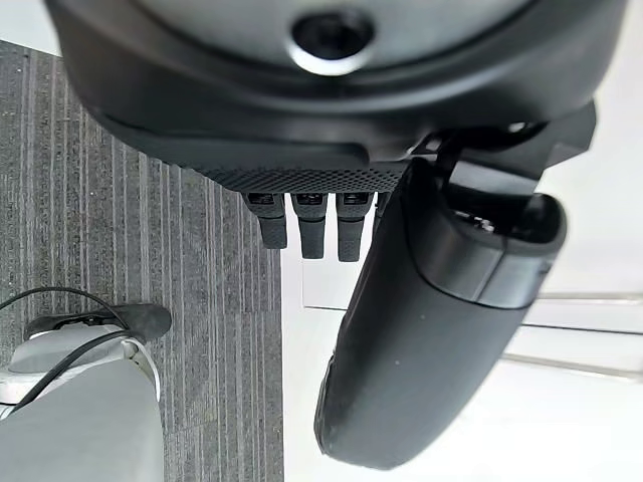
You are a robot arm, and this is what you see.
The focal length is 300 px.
- Pixel column 60, row 438 is less than 3.7 inches from camera, true? True or false?
= false
- Of pixel column 62, row 251 and pixel column 601, row 444, which one is farther from the camera?
= pixel column 62, row 251
- closer to camera: pixel column 625, row 394 or pixel column 225, row 198?
= pixel column 625, row 394
- Which lies at the greater depth: pixel column 456, row 312 or pixel column 335, row 374?
= pixel column 335, row 374
- Distance of pixel column 456, row 312 relative to pixel column 625, row 394? I need it in inches. A rough figure will do. Number only.
= 12
- How far is pixel column 335, row 374 away from pixel column 225, row 198? I need it in inches. A rough figure will do. Number only.
= 23
